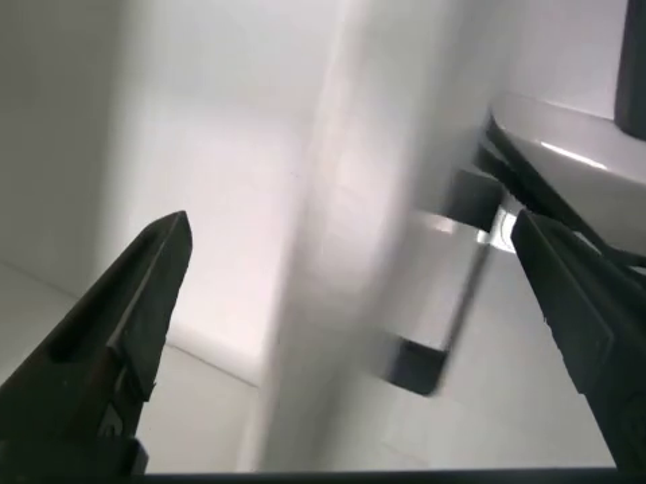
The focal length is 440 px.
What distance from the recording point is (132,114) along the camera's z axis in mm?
305

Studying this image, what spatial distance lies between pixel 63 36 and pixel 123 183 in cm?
11.2

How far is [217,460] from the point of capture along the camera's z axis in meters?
0.263

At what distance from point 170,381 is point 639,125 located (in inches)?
15.87

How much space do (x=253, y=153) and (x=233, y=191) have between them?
1.15 inches

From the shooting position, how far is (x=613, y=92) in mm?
341

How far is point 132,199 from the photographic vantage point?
12.56 inches

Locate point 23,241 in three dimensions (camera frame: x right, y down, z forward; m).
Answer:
(-0.255, -0.001, 0.369)

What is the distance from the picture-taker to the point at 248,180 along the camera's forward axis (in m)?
0.283

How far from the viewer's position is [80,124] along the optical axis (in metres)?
0.324

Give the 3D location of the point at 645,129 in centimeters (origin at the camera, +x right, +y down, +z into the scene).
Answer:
(24.9, -8.7, 33.7)

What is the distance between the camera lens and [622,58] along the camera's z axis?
1.101ft

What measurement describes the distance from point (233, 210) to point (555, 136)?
26.8 cm

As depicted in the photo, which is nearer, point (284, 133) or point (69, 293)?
point (284, 133)

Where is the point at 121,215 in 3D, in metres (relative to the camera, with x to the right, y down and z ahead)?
(-0.151, -0.020, 0.326)

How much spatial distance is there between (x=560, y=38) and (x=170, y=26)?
29.4cm

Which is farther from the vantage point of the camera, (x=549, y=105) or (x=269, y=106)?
(x=549, y=105)

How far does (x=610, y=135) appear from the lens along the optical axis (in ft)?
1.141

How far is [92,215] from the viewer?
1.109ft

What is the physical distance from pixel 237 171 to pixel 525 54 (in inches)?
10.04
